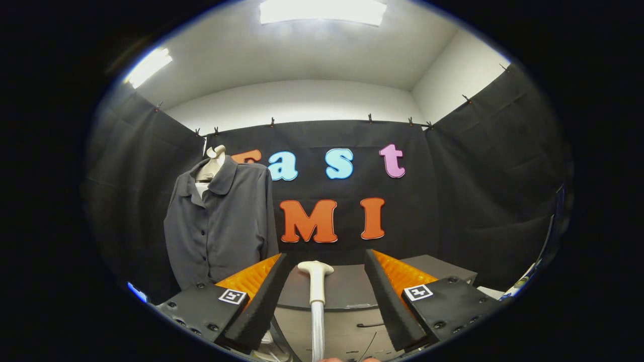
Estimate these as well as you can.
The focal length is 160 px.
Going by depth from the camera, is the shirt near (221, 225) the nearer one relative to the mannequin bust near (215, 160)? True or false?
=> True
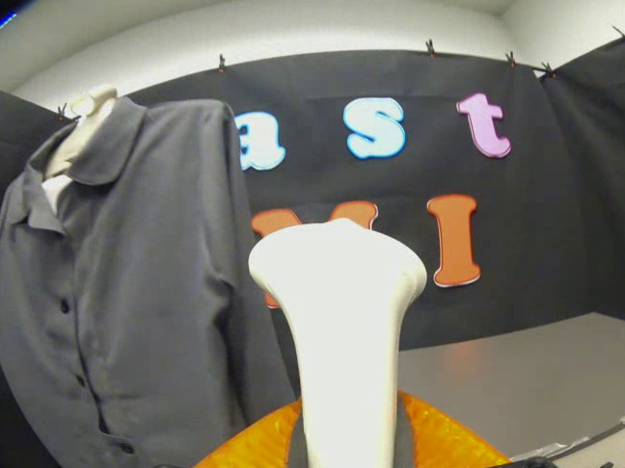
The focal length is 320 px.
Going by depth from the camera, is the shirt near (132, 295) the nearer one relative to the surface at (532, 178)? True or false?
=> True
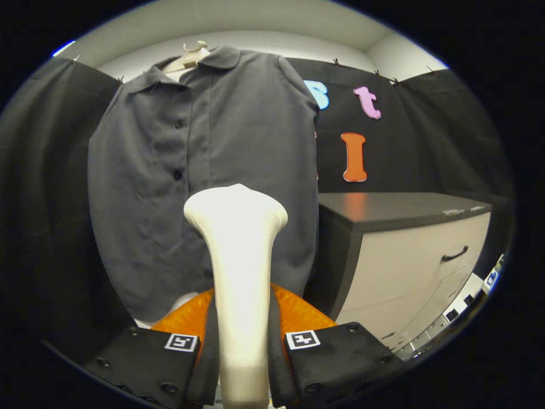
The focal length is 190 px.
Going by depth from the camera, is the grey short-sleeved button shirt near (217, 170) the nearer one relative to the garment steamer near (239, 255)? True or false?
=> False
